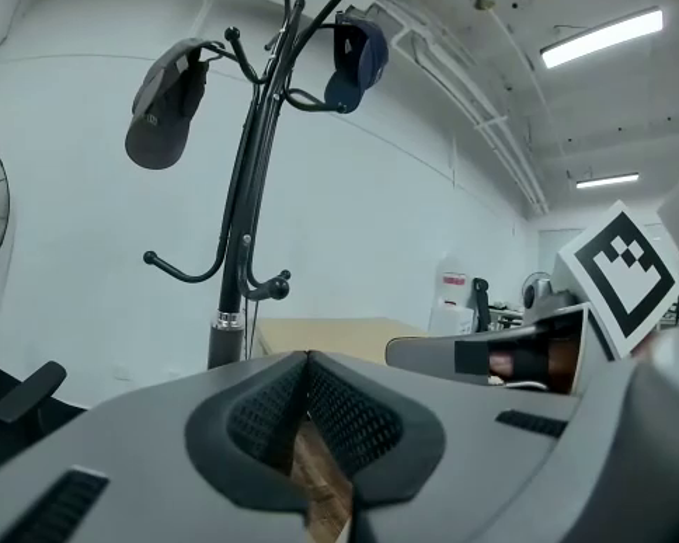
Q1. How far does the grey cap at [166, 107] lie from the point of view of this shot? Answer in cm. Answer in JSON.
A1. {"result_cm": 25.7}

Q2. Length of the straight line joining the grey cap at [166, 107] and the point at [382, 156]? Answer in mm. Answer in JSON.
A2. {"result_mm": 1595}

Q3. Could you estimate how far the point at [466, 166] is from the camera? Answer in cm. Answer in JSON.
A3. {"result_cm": 232.5}

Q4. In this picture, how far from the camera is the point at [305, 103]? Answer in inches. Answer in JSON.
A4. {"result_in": 12.2}

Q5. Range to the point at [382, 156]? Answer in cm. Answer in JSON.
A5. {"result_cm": 156.5}

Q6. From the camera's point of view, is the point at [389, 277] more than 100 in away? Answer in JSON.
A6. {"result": false}

